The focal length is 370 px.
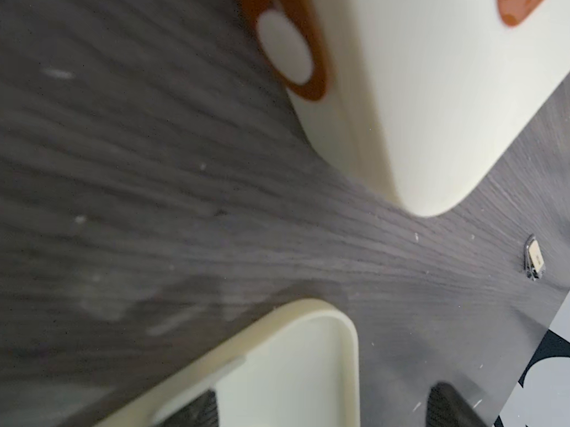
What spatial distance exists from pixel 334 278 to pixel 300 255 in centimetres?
2.1

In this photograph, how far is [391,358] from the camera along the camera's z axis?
0.181 m

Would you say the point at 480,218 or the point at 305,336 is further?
the point at 480,218

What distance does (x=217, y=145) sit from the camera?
73mm

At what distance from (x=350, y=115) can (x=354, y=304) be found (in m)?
0.088

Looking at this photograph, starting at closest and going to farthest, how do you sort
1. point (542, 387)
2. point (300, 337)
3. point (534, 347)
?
point (300, 337)
point (534, 347)
point (542, 387)

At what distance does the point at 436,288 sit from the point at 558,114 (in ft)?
0.379

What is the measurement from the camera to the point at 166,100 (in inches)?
2.49

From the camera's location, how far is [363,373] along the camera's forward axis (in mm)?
167

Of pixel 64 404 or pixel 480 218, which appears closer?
pixel 64 404

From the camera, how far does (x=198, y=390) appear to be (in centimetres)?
9.2

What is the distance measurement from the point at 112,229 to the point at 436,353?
0.221 metres

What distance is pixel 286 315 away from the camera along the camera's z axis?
0.347ft

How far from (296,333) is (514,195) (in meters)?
0.162

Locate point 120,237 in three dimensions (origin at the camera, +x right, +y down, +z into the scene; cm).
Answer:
(-2.9, 0.4, 6.9)

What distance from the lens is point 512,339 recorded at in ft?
1.319

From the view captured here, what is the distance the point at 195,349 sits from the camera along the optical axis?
0.093 m

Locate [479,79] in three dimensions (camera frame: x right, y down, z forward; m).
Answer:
(0.038, -0.024, 0.068)

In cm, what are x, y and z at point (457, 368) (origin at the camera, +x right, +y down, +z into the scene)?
(13.7, 11.4, 28.5)

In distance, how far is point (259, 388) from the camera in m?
0.111

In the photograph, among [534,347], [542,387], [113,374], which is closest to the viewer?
[113,374]

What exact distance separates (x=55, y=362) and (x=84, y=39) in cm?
5.3

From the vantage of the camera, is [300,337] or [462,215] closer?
[300,337]
